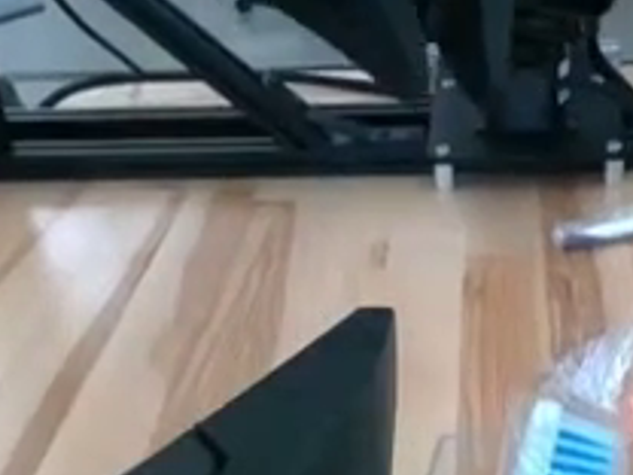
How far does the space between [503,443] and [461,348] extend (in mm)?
64

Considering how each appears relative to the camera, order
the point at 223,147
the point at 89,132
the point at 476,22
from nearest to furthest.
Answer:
1. the point at 476,22
2. the point at 223,147
3. the point at 89,132

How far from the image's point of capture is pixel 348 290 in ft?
1.718

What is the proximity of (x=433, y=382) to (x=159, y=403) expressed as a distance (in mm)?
124

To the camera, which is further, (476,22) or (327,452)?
(476,22)

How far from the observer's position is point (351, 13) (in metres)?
0.276

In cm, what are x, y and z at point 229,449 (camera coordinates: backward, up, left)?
(-7.6, -1.5, 0.6)

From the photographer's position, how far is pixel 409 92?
0.863 feet

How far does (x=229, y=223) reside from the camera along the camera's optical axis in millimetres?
596

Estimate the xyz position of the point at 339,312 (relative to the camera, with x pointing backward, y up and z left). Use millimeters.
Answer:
(-509, -37, -14)

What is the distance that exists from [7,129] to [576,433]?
1.961 ft

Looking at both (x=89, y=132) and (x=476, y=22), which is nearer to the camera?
(x=476, y=22)

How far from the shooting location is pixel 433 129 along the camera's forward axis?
61.7 cm

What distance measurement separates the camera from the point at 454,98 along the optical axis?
644 mm

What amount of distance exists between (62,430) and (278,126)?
245 mm

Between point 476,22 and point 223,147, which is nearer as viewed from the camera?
point 476,22

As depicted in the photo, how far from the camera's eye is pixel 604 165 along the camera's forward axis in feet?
1.957

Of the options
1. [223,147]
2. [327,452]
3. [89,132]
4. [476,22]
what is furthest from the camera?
[89,132]

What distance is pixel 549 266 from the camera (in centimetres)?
52.2

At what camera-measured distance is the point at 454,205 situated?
586 mm

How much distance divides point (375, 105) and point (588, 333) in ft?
0.879

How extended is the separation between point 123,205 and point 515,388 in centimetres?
29.0

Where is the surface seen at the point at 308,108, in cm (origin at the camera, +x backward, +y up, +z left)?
(-63.1, 8.2, 0.3)
